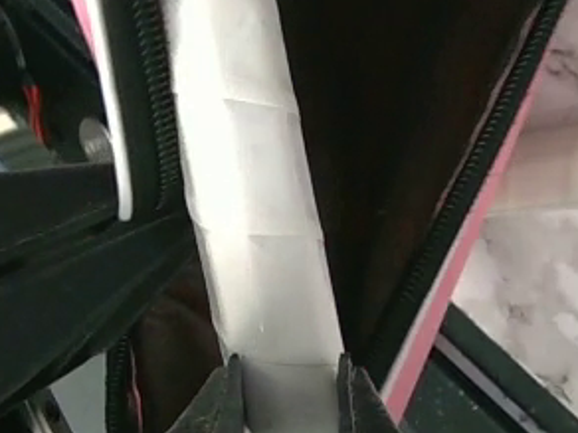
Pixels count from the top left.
(1) What's the range from the camera to the surface at column 44, row 18?
Solution: 43.0 cm.
(2) How far would I have to move to get from the surface at column 171, row 72 to the surface at column 44, row 18 in a straight line?
Solution: 31.5 cm.
(3) Estimate depth: the surface at column 189, row 216.
Solution: 16.5 cm.
(4) Along the optical axis, what's the offset from the surface at column 171, row 72 to the surface at column 470, row 293?
Solution: 16.7 cm.
(5) How much further from the lens than the surface at column 145, row 78 is the surface at column 559, row 275?
Solution: 13.7 cm.
(6) What's the camera's distance to the surface at column 143, row 54?
Solution: 14.3 cm.
(7) Kindly provide the distance between the surface at column 143, row 54 and the surface at column 470, row 293.
Solution: 20.6 cm.
(8) If you stretched a string from the surface at column 189, row 216 straight to the surface at column 145, row 78, how long would it be?
Solution: 3.3 cm.
